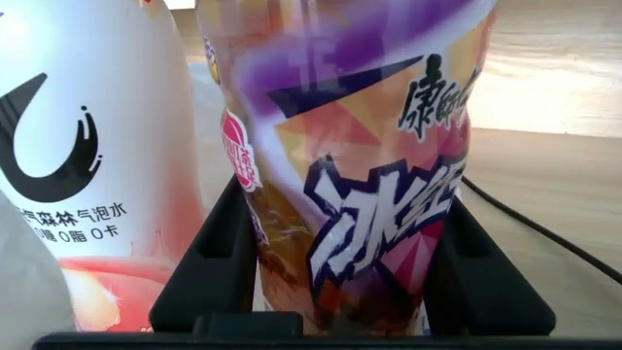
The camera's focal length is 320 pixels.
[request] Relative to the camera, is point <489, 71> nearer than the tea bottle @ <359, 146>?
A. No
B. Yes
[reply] A
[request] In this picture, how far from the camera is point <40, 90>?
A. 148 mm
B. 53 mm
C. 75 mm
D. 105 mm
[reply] C
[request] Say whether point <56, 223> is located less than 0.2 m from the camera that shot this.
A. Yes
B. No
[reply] A
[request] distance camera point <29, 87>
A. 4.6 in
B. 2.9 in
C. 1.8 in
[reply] B
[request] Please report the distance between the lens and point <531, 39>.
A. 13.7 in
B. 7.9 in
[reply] A
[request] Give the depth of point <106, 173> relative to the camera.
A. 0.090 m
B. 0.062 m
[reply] A
